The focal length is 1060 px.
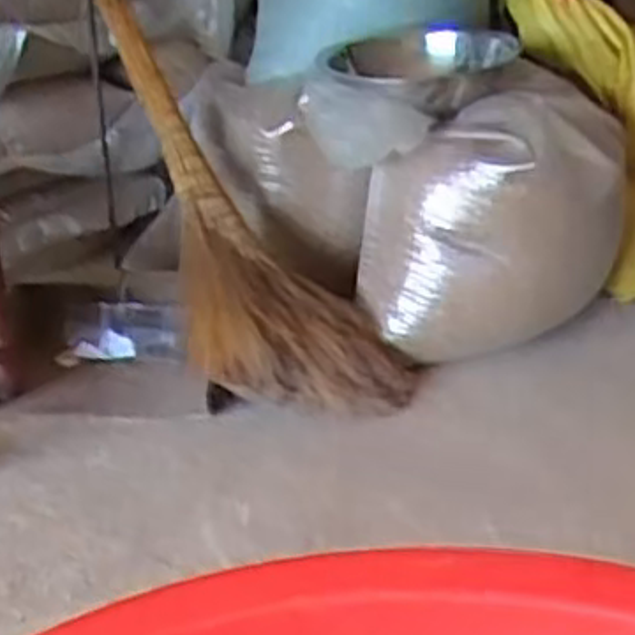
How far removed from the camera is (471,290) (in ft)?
4.71

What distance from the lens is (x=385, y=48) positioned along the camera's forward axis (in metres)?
1.61

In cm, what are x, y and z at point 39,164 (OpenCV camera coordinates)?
(-43.4, -23.8, 166.6)

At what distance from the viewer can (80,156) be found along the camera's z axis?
1640mm

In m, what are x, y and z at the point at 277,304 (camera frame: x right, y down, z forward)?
(-0.053, -0.018, 1.419)

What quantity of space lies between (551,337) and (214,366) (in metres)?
0.53

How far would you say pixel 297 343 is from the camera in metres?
1.41

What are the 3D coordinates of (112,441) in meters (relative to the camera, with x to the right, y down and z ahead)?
(-0.263, 0.159, 1.356)

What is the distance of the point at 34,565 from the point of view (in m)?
1.17

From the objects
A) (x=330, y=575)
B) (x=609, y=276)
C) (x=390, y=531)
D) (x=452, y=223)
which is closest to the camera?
(x=330, y=575)

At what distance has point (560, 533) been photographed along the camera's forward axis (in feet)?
4.42

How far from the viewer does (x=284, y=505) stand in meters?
1.25

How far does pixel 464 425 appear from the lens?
1.41 m

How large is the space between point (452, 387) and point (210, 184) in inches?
17.42

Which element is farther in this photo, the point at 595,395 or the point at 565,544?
the point at 595,395

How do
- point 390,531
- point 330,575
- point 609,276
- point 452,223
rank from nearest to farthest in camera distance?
1. point 330,575
2. point 390,531
3. point 452,223
4. point 609,276

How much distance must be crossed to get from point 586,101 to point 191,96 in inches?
23.66

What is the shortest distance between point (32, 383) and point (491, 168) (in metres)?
0.68

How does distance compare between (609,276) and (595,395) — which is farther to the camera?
(609,276)

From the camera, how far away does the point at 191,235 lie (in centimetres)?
141.9

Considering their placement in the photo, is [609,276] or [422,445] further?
[609,276]

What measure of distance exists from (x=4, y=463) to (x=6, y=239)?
506mm

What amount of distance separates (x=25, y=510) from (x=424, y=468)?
1.635 feet
